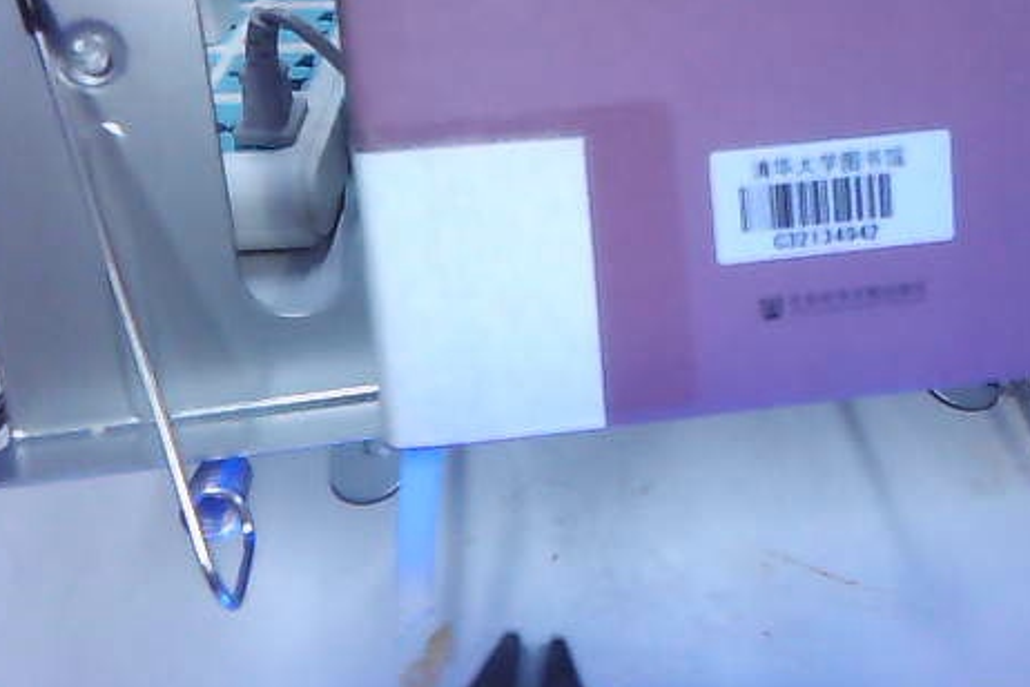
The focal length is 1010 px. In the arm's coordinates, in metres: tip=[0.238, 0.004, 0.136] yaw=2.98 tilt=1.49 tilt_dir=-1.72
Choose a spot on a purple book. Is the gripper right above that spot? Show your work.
Purple book: at (792, 23)
Going straight down, the gripper lands: below the picture
Offset right in the picture ≈ 0.034 m
Offset up in the picture ≈ 0.092 m
Picture right, in the arm's axes = (cos(yaw), sin(yaw)) = (cos(2.98), sin(2.98)) = (-0.987, 0.161)
Picture up, in the arm's axes = (-sin(yaw), cos(yaw)) = (-0.161, -0.987)
Move = offset right * picture right + offset up * picture up = 0.034 * (-0.987, 0.161) + 0.092 * (-0.161, -0.987) = (-0.048, -0.085) m
Target = tip + move = (0.238, 0.004) + (-0.048, -0.085) = (0.190, -0.081) m
Distance to move = sqrt((-0.048)^2 + (-0.085)^2) = 0.098 m
Lined up (within 0.02 m)? 0.098 >= 0.02, so no
